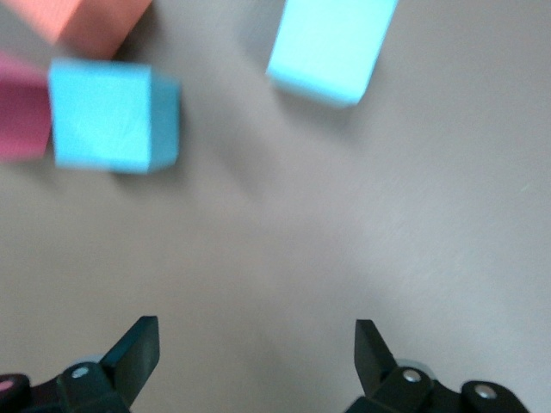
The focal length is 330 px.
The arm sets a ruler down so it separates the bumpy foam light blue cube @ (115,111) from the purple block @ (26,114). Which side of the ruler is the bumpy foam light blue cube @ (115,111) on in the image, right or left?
right
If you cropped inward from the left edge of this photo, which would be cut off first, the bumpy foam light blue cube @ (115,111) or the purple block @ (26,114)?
the purple block
